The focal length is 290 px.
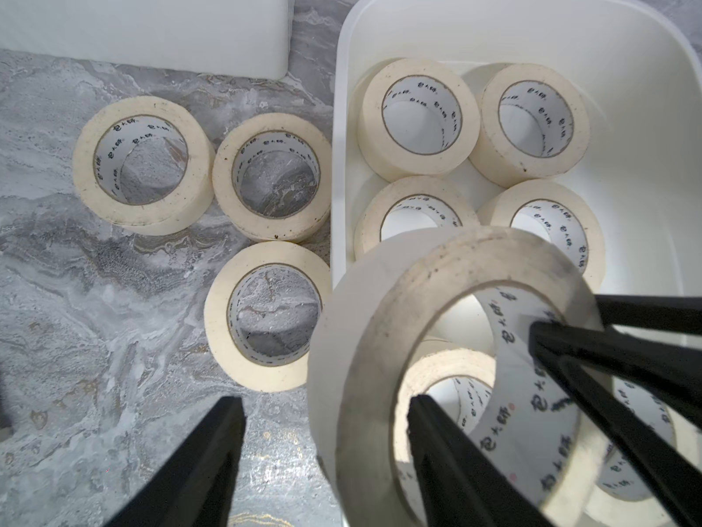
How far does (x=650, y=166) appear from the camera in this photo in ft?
1.020

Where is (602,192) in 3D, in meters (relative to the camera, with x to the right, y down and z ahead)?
(0.276, -0.074, 0.346)

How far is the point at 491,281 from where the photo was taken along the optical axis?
0.107 meters

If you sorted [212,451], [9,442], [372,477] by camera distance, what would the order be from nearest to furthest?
[212,451] < [372,477] < [9,442]

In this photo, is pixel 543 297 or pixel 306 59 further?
pixel 306 59

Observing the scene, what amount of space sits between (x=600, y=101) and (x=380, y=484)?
1.411ft

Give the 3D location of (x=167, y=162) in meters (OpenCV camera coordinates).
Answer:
(-0.185, -0.096, 0.279)

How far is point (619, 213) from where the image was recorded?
34.3 cm

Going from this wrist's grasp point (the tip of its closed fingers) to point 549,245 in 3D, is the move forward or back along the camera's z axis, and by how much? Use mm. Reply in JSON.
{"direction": "forward", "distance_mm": 18}

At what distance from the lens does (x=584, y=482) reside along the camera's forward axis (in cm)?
12.4

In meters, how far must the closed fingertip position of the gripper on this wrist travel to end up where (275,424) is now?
0.202

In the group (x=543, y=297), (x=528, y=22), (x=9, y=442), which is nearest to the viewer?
(x=543, y=297)

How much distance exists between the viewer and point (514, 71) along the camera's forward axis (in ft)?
1.016

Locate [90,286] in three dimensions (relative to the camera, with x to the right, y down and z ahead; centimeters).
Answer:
(-24.1, 2.0, 25.4)

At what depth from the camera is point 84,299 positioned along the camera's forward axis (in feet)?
0.826

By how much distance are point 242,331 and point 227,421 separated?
20.5 cm

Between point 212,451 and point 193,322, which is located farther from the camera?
point 193,322

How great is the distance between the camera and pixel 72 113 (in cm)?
26.8

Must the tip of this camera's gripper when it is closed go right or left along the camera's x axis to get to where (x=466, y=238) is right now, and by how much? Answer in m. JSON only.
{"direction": "right", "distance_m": 0.048}

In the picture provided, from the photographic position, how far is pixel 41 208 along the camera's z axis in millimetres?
254

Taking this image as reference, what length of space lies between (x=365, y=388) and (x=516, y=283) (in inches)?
2.54

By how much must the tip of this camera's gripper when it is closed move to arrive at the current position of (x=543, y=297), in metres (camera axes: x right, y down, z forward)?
(0.078, -0.034, 0.016)

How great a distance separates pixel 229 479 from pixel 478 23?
14.79 inches

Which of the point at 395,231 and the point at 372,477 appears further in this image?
the point at 395,231

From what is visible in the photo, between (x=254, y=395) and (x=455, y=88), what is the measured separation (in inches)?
13.22

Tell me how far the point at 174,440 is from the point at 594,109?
533 millimetres

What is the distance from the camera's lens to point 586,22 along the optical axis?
291 mm
